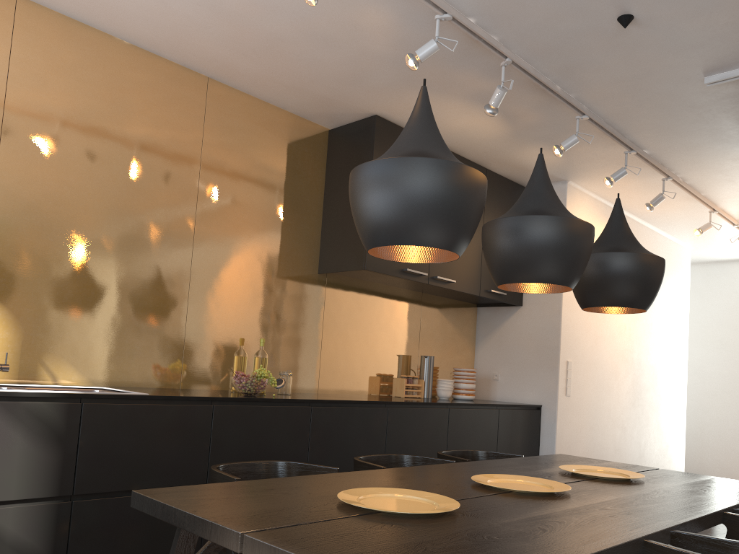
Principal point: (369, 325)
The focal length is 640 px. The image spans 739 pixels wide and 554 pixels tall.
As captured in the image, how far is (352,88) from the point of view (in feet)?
12.9

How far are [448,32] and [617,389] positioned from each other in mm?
4056

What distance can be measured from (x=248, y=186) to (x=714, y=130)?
3.06 meters

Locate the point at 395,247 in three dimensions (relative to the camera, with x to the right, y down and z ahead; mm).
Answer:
(85, -248, 2053)

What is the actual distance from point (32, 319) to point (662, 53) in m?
3.46

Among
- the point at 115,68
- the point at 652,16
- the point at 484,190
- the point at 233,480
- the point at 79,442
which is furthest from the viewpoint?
the point at 115,68

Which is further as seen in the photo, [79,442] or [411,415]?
[411,415]

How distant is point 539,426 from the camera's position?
532 cm

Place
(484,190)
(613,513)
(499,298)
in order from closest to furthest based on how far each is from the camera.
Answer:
(484,190) → (613,513) → (499,298)

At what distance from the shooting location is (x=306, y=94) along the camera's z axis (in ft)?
13.3

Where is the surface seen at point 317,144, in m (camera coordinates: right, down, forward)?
(-0.37, -1.28, 4.52)

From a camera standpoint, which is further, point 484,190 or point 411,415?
point 411,415

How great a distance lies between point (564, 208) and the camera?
2.32 m

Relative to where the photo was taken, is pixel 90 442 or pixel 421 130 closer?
pixel 421 130

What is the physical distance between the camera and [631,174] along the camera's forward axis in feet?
16.9

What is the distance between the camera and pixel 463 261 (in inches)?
195

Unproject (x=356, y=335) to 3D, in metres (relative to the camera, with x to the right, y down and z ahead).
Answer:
(-0.10, 0.08, 4.78)

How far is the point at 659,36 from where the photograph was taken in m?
3.12

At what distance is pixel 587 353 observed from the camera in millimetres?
5643

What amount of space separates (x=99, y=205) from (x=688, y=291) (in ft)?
21.7

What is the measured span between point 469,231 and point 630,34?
2.00 m

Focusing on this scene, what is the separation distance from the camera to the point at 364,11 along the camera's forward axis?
3074mm

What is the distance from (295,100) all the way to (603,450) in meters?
4.08
